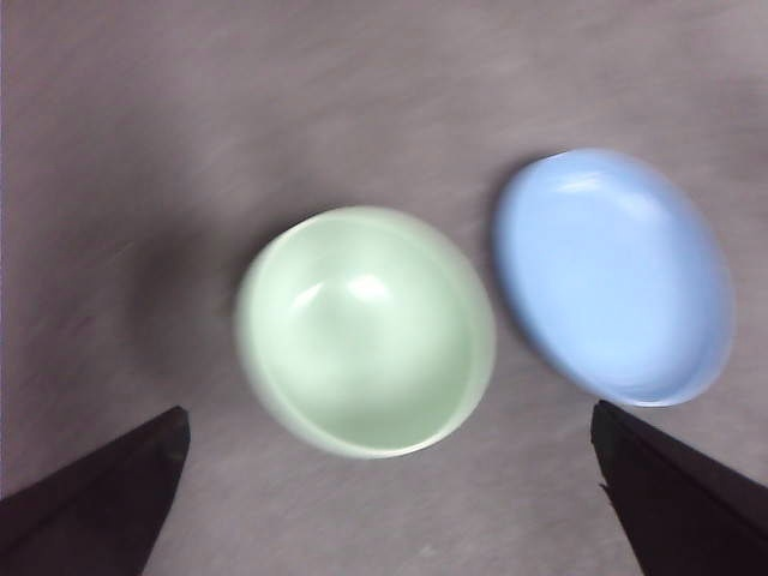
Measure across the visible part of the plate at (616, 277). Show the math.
Physical size ≈ 20.4 cm
Edge pixels: (549, 156), (681, 403)
Size in pixels = √((681 − 549)² + (403 − 156)²) = 280 px
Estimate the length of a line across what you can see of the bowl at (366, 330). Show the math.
Physical size ≈ 13.9 cm
Edge pixels: (308, 218), (423, 448)
Size in pixels = √((423 − 308)² + (448 − 218)²) = 257 px
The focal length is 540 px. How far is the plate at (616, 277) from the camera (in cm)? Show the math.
Depth = focal length × physical size ÷ size in pixels = 540 × 20.4 ÷ 280 = 39.3 cm
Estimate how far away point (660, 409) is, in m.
0.412
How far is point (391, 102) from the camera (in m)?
0.413
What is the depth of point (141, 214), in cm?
32.3
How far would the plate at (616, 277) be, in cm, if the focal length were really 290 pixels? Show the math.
Depth = focal length × physical size ÷ size in pixels = 290 × 20.4 ÷ 280 = 21.1 cm
